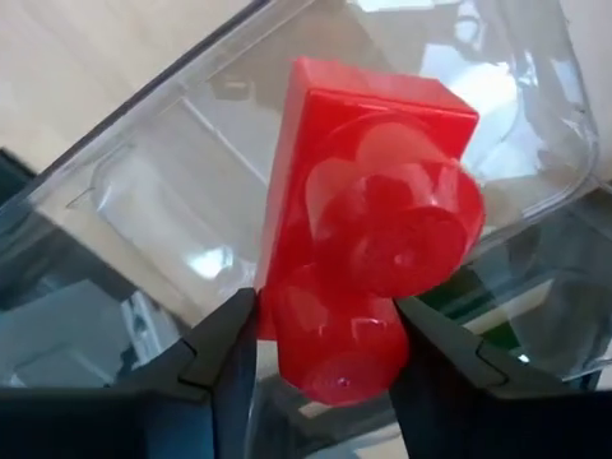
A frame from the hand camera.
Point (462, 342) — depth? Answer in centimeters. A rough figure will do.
It's about 7 cm away.
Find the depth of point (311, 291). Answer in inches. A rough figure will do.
Approximately 3 in.
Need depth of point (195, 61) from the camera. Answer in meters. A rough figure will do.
Point (195, 61) sits about 0.18 m away.
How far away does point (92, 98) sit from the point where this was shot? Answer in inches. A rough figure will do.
Approximately 7 in.
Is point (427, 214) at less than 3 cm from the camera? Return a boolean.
false
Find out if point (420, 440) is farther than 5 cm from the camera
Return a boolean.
true
